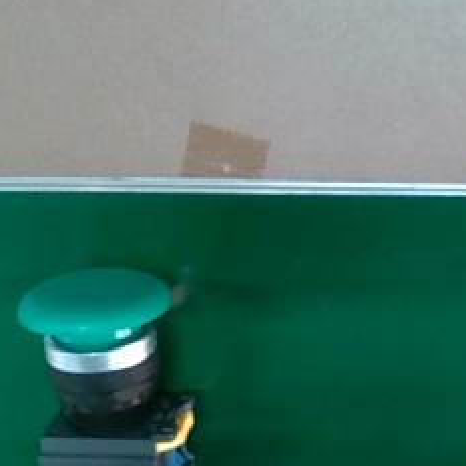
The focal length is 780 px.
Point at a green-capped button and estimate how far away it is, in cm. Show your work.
Pixel: (89, 310)
Opposite edges: (19, 310), (165, 310)
Span in the image = 165 - 19 = 146 px
Physical span ≈ 3.8 cm
Distance from the camera = focal length × physical span / span in the image = 780 × 3.8 / 146 = 20.3 cm
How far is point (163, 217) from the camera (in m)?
0.21
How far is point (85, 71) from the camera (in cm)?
27.7
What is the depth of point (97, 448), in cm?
19.4
